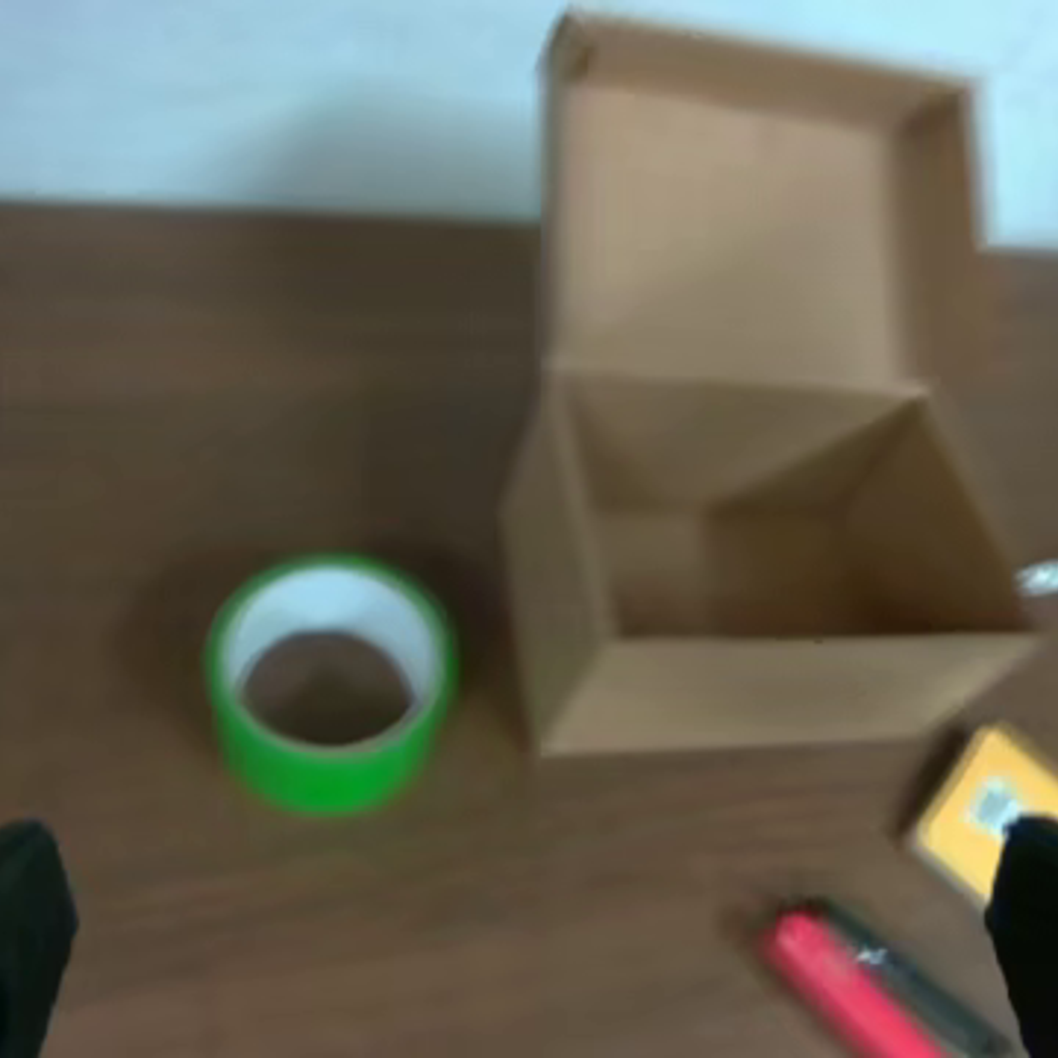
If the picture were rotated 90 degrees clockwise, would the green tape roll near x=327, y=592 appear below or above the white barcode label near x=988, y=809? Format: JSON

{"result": "above"}

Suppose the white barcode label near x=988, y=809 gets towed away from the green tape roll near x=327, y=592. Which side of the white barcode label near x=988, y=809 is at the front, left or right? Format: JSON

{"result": "right"}

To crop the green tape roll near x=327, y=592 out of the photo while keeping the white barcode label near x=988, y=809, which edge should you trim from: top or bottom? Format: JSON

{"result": "top"}

